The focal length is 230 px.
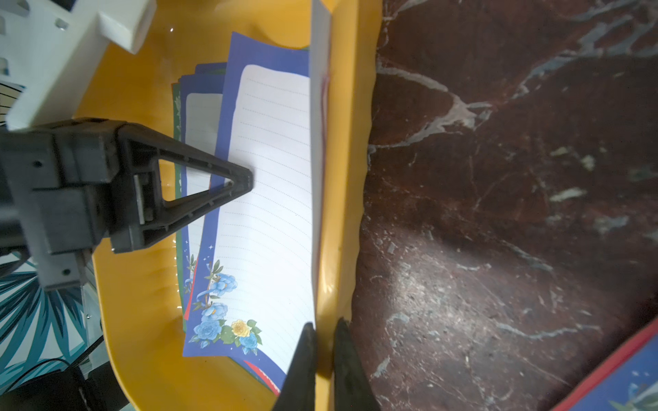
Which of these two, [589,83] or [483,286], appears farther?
[483,286]

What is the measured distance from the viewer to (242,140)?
17.4 cm

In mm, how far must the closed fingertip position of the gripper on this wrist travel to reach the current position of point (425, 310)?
76

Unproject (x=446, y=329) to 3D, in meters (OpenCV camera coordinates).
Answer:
(0.072, 0.070, 0.135)

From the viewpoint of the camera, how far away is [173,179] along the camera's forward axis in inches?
8.76

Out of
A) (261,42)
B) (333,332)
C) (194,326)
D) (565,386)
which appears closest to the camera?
(333,332)

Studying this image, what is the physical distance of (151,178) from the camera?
13.4cm

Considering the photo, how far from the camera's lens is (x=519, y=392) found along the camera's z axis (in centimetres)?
12.1

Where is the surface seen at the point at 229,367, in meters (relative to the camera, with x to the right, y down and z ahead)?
(-0.088, 0.145, 0.218)

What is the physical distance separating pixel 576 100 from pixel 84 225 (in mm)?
217

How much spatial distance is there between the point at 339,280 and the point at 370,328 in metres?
0.096

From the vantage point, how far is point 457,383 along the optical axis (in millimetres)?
137

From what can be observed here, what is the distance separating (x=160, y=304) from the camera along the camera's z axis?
0.240 metres

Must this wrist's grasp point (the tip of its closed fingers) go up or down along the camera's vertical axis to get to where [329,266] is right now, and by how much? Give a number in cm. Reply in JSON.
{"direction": "up", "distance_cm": 2.8}

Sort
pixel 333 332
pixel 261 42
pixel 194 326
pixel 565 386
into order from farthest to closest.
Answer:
pixel 194 326
pixel 261 42
pixel 565 386
pixel 333 332

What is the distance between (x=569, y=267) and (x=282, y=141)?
0.533 feet

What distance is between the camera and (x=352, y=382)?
6.5cm

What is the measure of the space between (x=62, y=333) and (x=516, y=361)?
2.694ft

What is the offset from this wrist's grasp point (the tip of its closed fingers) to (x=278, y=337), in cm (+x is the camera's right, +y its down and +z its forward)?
(-3.6, 5.0, 9.0)

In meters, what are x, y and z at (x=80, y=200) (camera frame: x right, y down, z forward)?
(-0.106, -0.001, 0.101)

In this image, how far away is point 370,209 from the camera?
5.79 inches

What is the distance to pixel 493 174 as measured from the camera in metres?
0.113

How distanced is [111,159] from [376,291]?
16.0 centimetres

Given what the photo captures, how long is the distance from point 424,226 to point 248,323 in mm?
163

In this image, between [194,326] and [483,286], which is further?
[194,326]

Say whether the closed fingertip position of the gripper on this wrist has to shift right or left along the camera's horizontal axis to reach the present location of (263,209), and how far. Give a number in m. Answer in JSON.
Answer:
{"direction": "left", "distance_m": 0.045}
